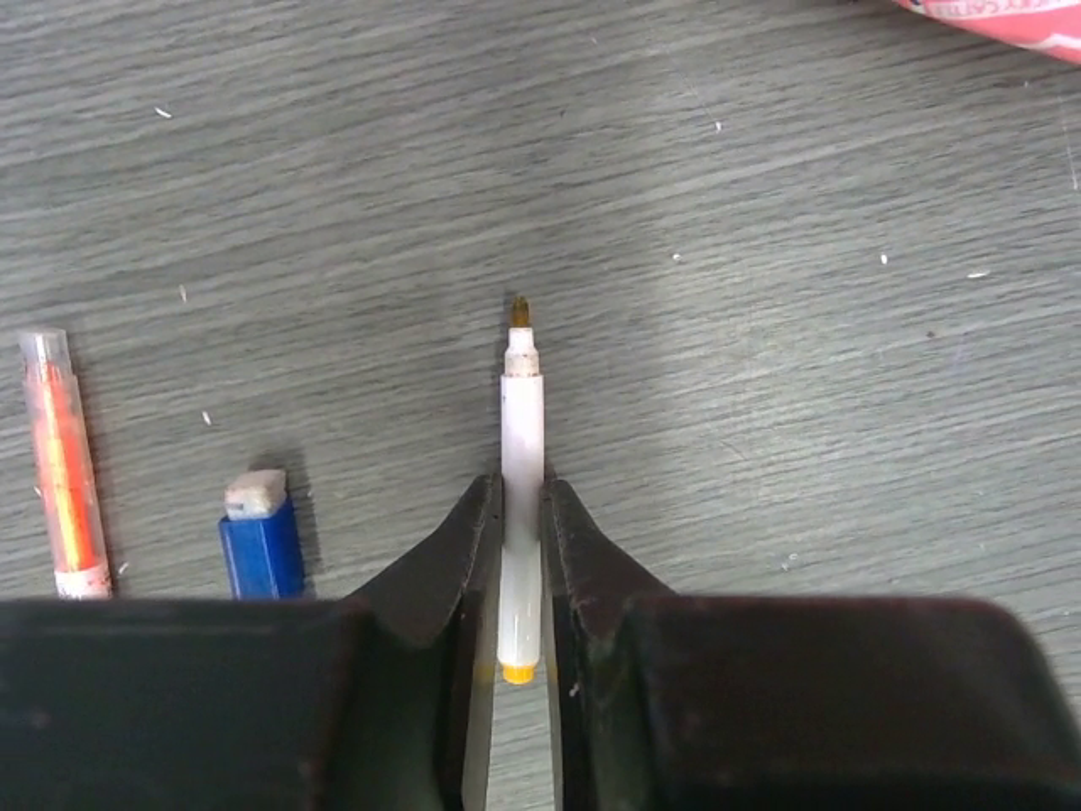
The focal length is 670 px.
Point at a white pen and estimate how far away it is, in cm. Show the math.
Pixel: (519, 384)
Opposite edges: (518, 683), (523, 298)
Size in the image = √((523 − 518)² + (683 − 298)²) = 385 px
True size ≈ 8.9 cm
Distance from the camera = focal length × true size / size in the image = 670 × 8.9 / 385 = 15.5 cm
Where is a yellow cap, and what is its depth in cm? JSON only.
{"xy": [512, 674], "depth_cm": 15.5}
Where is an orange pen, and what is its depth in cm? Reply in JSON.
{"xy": [65, 473], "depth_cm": 14.1}
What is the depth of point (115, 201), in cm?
13.5
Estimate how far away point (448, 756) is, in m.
0.06
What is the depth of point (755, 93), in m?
0.14
